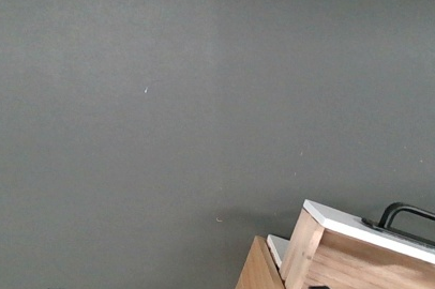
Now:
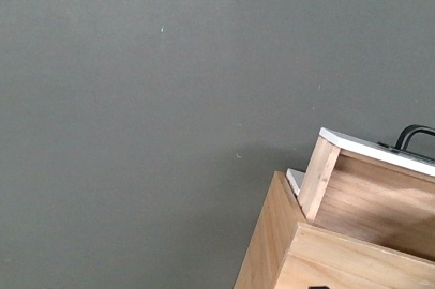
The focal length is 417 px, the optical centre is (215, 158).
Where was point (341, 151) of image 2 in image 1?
[325, 230]
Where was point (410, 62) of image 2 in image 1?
[390, 133]
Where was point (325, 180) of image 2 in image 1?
[309, 258]
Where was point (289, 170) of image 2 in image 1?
[270, 236]
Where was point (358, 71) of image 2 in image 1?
[339, 139]
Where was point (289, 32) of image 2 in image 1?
[273, 99]
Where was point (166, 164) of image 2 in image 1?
[143, 226]
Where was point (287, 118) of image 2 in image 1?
[269, 183]
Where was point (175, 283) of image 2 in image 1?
out of view
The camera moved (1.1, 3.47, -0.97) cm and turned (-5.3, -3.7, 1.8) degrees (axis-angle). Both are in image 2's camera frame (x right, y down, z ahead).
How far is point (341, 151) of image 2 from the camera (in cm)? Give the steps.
In image 1: (325, 230)
Lens distortion: small
With the camera's turn undone = (325, 230) rotated by (5.3, 3.7, -1.8) degrees = (355, 188)
Parallax in y = 188 - 151 = 37 px
Pixels from centre = 188 - 158 = 30 px
Depth = (focal length × move down - pixels from centre × move ahead) / parallax = (417 × 3.47 - 30 × (-0.97)) / 37 = (1446.99 - (-29.1)) / 37 = 1476.09 / 37 = 39.9 cm
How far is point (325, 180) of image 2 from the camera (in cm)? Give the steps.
In image 1: (309, 258)
Lens distortion: small
With the camera's turn undone = (309, 258) rotated by (5.3, 3.7, -1.8) degrees = (338, 216)
Parallax in y = 216 - 180 = 36 px
Pixels from centre = 216 - 158 = 58 px
Depth = (focal length × move down - pixels from centre × move ahead) / parallax = (417 × 3.47 - 58 × (-0.97)) / 36 = (1446.99 - (-56.26)) / 36 = 1503.25 / 36 = 41.8 cm
